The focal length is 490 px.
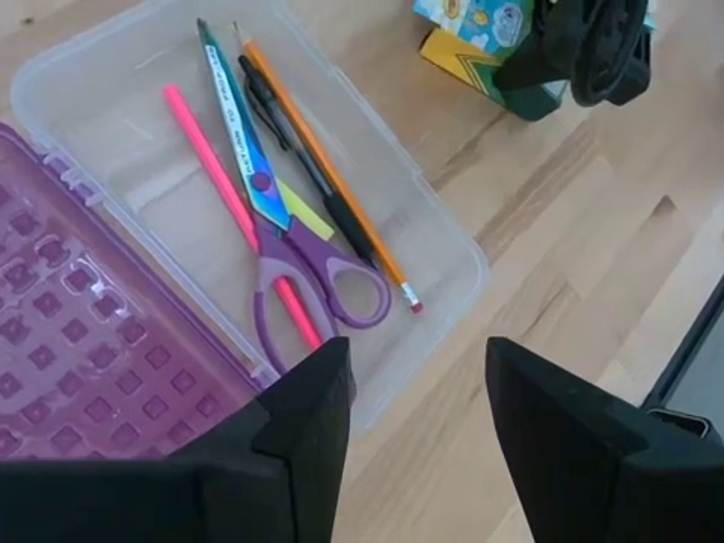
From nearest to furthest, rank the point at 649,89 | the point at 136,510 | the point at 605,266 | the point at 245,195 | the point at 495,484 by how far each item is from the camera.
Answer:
the point at 136,510, the point at 245,195, the point at 495,484, the point at 605,266, the point at 649,89

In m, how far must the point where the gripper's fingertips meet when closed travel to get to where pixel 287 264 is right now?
0.146

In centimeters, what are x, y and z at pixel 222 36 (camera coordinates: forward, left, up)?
(26.8, 7.6, 12.7)

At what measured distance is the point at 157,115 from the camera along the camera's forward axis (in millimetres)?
252

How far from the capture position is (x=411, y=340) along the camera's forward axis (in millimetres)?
286

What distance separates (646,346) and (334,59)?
0.991 feet

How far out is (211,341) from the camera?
23.8 centimetres

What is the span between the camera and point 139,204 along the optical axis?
244 millimetres

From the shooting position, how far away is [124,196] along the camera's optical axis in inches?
9.54

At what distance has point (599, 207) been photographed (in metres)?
0.359

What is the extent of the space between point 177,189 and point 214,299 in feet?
0.195

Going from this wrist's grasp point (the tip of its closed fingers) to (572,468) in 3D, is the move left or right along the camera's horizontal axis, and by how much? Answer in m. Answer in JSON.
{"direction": "right", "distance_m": 0.017}

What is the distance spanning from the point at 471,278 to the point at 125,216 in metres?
0.199

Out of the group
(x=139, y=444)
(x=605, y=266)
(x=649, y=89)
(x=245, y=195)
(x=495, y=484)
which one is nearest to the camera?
(x=139, y=444)

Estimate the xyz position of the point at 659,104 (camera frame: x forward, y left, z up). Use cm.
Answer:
(39.8, -24.8, 13.9)

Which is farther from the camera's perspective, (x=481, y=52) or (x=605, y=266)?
(x=605, y=266)

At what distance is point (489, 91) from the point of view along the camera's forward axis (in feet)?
1.068

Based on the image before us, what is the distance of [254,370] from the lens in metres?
0.222

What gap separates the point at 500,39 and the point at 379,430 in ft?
0.799

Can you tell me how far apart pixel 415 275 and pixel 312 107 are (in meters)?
0.113

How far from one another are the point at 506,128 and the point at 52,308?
28.9cm

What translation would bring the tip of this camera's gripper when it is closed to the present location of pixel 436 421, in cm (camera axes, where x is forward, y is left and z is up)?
(18.1, -3.1, -7.0)

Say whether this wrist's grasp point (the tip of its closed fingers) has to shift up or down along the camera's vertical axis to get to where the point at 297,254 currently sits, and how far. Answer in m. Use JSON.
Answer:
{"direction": "up", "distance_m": 0.029}

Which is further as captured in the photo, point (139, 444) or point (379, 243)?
point (379, 243)

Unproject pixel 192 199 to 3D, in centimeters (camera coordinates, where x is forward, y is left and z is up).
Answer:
(25.3, 8.7, 3.7)

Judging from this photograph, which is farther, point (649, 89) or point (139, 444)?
point (649, 89)

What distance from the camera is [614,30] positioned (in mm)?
224
